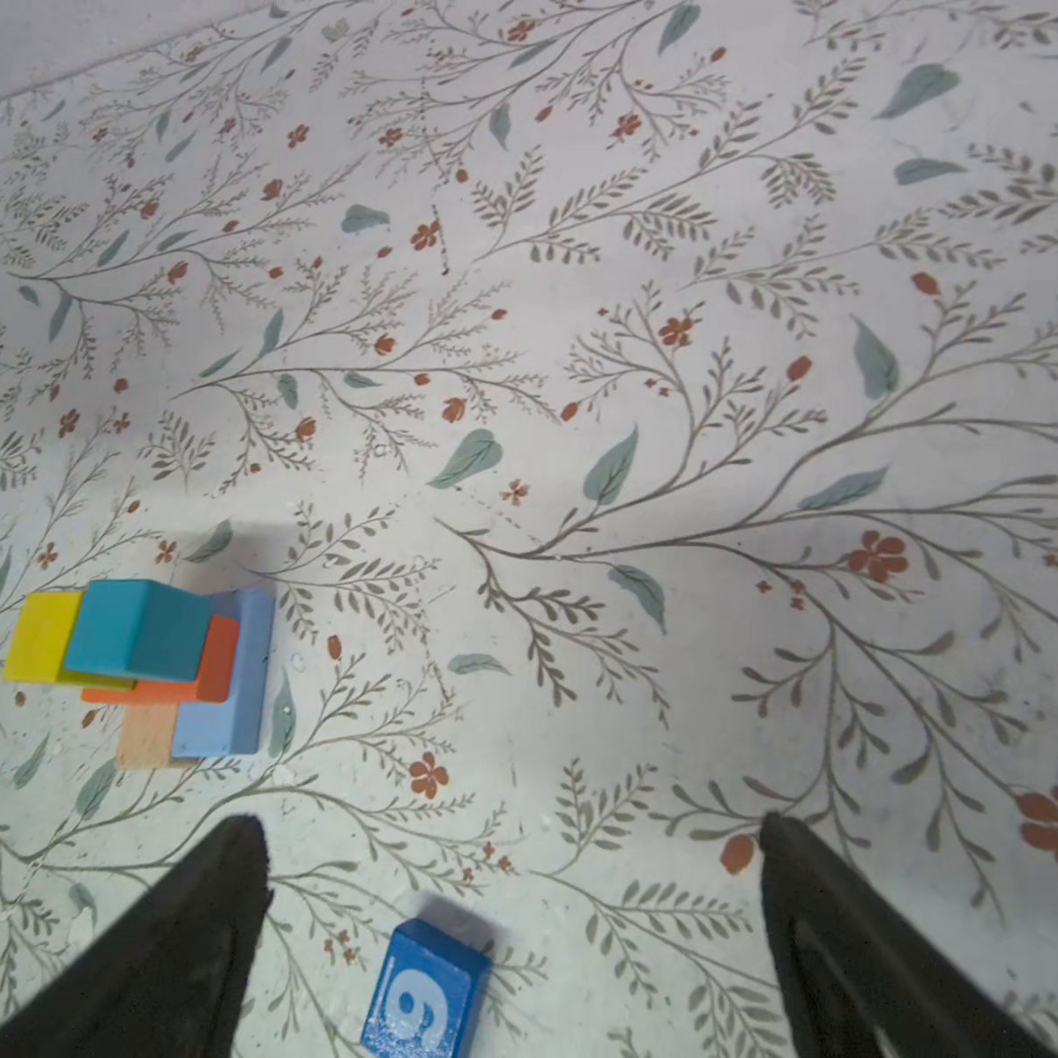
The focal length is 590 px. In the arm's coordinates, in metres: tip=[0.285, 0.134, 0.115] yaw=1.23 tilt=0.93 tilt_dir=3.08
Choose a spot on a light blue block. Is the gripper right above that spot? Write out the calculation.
Light blue block: at (234, 707)
Spot straight below the gripper: (624, 822)
Offset right in the image ~ -0.143 m
Offset up in the image ~ 0.037 m
Image right, in the arm's axes = (cos(yaw), sin(yaw)) = (cos(1.23), sin(1.23)) = (0.334, 0.942)
Image up, in the arm's axes = (-sin(yaw), cos(yaw)) = (-0.942, 0.334)
Move = offset right * image right + offset up * image up = -0.143 * (0.334, 0.942) + 0.037 * (-0.942, 0.334) = (-0.083, -0.122) m
Goal = tip + move = (0.285, 0.134) + (-0.083, -0.122) = (0.202, 0.012) m
Distance to move = sqrt((-0.083)**2 + (-0.122)**2) = 0.148 m
Lined up (within 0.02 m)? 0.148 >= 0.02, so no
